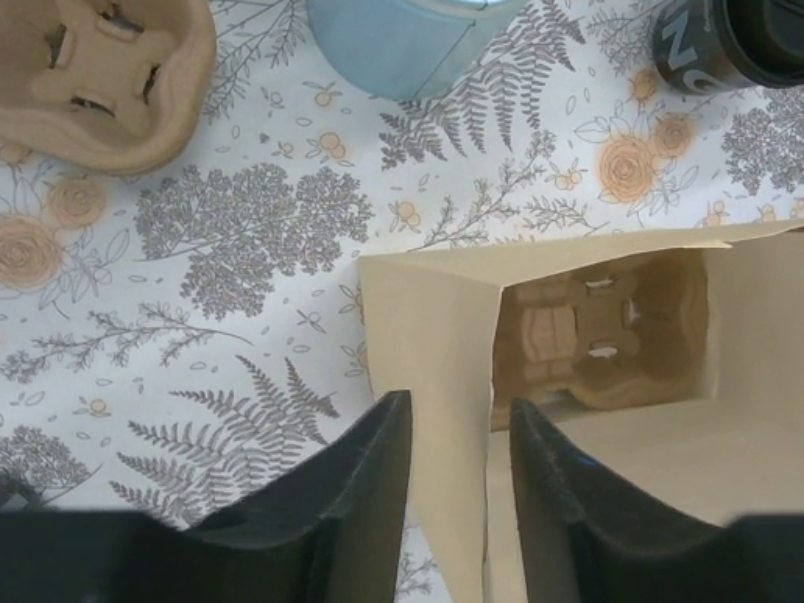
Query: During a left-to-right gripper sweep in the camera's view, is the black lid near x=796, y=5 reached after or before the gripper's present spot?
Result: after
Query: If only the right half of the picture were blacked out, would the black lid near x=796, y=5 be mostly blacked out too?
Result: yes
